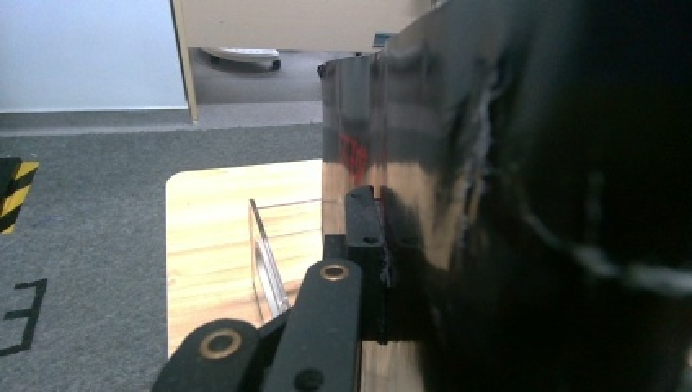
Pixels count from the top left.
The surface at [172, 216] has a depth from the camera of 0.426 m.
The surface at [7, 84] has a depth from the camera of 1.238 m.
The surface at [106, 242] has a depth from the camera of 1.064 m.
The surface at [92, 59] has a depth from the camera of 1.268 m.
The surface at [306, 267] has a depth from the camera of 0.406 m.
